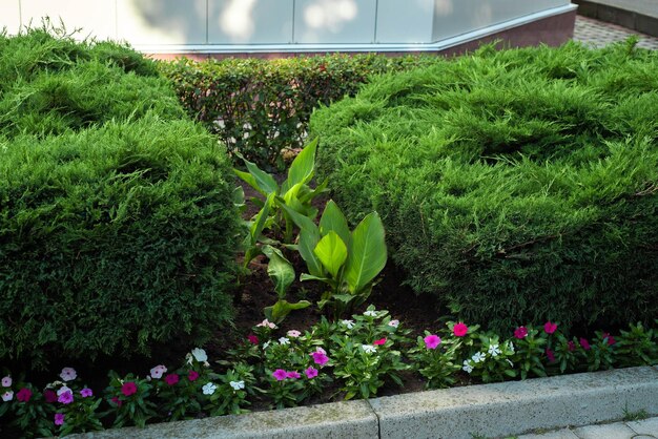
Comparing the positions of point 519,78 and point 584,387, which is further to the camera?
point 519,78

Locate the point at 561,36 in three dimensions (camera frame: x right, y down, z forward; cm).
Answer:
(311, -245, 1165)

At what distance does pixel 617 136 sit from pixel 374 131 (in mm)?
1350

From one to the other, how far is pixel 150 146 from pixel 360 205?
1.32 metres

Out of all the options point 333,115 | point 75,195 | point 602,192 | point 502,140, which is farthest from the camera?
point 333,115

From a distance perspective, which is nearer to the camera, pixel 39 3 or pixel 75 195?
pixel 75 195

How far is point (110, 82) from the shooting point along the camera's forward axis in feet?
16.0

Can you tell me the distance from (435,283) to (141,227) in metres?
1.36

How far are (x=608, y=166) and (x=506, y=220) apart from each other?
0.68 m

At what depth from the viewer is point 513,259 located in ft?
12.6

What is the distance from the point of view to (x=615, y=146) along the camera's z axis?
446 centimetres

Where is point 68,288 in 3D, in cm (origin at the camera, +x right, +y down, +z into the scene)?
(-99, 26, 332)

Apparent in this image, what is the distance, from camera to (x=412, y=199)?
4141 millimetres

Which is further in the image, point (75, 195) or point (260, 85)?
point (260, 85)

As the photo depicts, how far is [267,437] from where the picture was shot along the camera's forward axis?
11.1ft

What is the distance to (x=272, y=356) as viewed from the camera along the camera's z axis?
150 inches

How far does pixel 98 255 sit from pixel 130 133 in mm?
710

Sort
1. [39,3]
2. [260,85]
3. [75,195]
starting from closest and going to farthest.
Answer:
[75,195] → [260,85] → [39,3]

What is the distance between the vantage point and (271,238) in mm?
5078

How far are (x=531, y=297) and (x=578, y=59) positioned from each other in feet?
8.93

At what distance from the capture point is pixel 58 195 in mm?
3400

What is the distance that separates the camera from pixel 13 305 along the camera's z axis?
328 cm

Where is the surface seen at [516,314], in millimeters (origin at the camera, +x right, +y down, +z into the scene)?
(848, 430, 3943)
